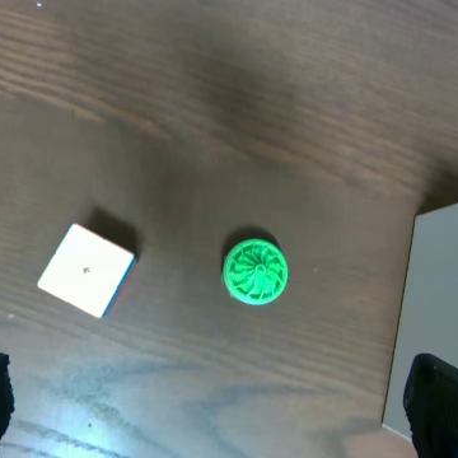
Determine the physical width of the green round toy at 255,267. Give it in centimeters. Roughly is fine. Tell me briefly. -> The breadth of the green round toy at 255,267 is about 5 centimeters.
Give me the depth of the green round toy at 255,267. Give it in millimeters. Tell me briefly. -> The depth of the green round toy at 255,267 is 327 millimeters.
